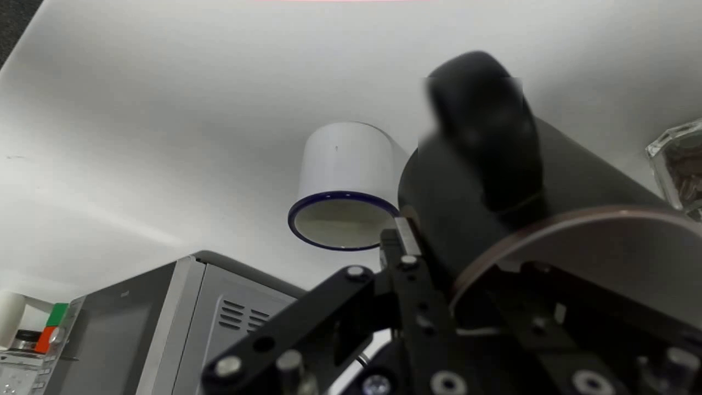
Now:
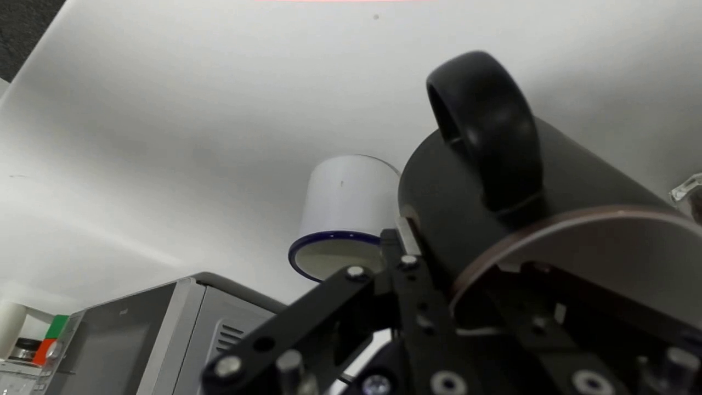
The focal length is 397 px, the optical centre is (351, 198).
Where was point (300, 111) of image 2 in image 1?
[294, 78]
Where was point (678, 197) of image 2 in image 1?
[653, 153]
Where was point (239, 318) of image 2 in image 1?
[240, 294]
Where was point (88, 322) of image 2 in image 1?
[88, 309]
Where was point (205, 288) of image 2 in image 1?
[205, 266]
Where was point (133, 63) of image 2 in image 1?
[130, 34]
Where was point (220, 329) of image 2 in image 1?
[222, 304]
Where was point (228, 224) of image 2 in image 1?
[226, 199]
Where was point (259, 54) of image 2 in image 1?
[253, 20]
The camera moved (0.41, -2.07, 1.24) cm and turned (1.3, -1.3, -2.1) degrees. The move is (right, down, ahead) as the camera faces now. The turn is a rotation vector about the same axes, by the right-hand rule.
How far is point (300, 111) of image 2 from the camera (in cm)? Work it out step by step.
Same point in image 1: (294, 78)
Lens distortion: small
Without the rotation = (294, 78) rotated by (-1.3, 1.3, 2.1) degrees = (308, 86)
Shift in y = 86 − 111 = -25 px
Pixels from centre = 86 − 198 = -112 px
Depth = (focal length × move down − pixels from centre × move ahead) / shift = (397 × (-2.07) − (-112) × 1.24) / (-25) = (-821.79 − (-138.88)) / (-25) = -682.91 / (-25) = 27.3 cm
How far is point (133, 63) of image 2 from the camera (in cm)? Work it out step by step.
Same point in image 1: (130, 34)
Lens distortion: small
Without the rotation = (130, 34) rotated by (-1.3, 1.3, 2.1) degrees = (149, 39)
Shift in y = 39 − 63 = -24 px
Pixels from centre = 39 − 198 = -159 px
Depth = (focal length × move down − pixels from centre × move ahead) / shift = (397 × (-2.07) − (-159) × 1.24) / (-24) = (-821.79 − (-197.16)) / (-24) = -624.63 / (-24) = 26.0 cm
